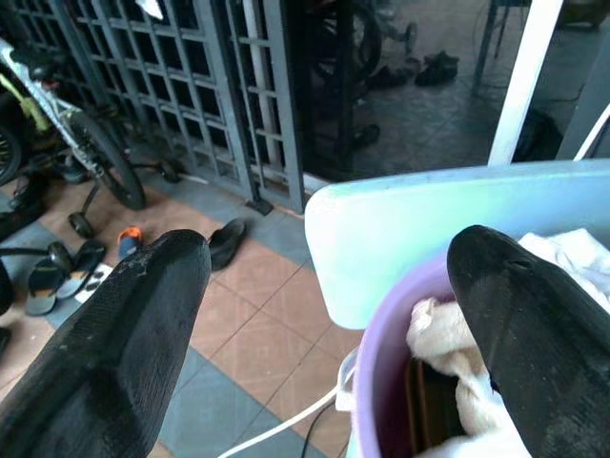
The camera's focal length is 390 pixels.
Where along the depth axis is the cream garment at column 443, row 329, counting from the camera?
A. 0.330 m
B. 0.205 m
A. 0.330 m
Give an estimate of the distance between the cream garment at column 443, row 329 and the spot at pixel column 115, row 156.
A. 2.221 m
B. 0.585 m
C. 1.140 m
C. 1.140 m
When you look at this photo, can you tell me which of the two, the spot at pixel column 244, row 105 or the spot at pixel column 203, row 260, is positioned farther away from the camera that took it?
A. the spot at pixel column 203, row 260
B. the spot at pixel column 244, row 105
B. the spot at pixel column 244, row 105
